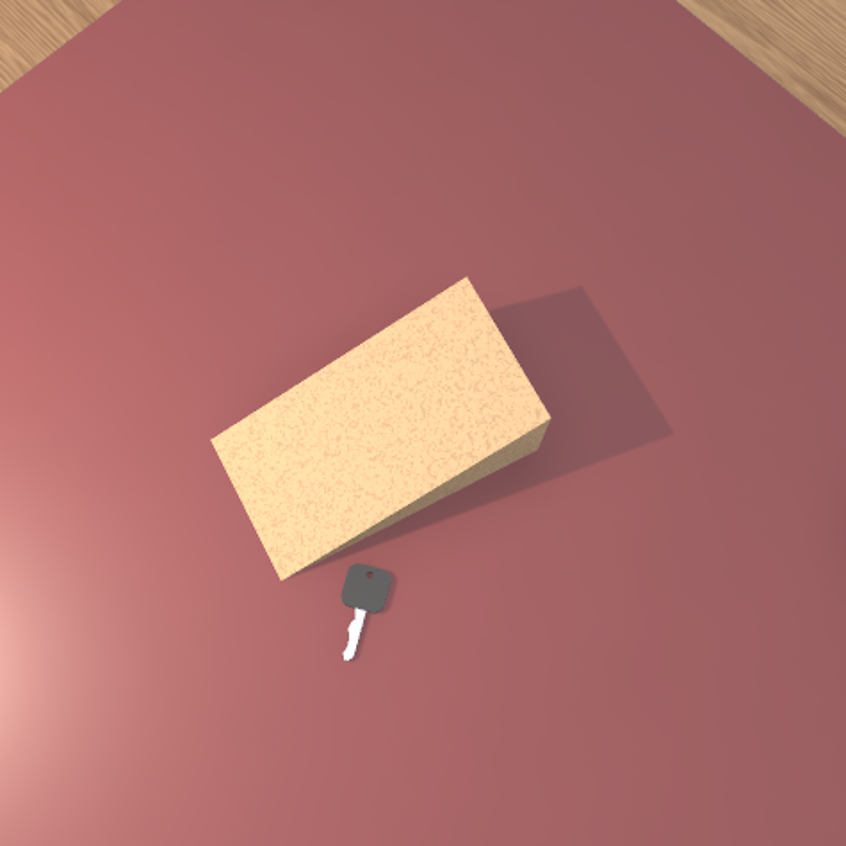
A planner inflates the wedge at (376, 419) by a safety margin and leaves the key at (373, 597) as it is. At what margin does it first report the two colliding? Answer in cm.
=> roughly 1.1cm
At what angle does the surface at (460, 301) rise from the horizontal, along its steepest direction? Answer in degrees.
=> roughly 19°
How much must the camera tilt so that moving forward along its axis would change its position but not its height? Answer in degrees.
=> roughly 72°
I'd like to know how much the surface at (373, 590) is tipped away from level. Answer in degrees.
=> roughly 0°
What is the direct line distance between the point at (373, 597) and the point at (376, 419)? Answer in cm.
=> roughly 9.9cm
